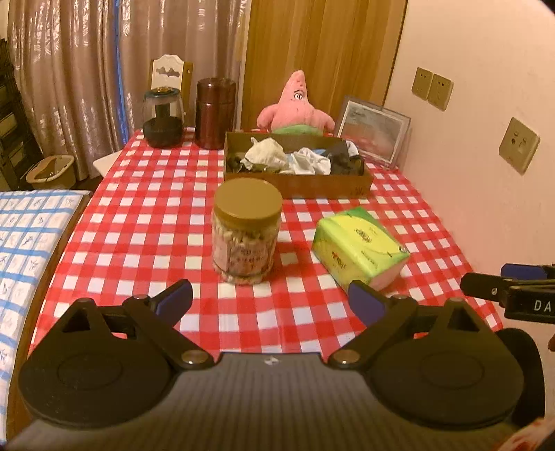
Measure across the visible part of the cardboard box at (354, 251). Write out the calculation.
Real size ≈ 11.5 cm
Edges: (332, 275), (381, 224)
Size in the image = √((381 − 332)² + (275 − 224)²) = 71 px
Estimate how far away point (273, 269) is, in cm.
42.1
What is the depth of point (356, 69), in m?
0.725
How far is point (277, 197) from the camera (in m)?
0.351
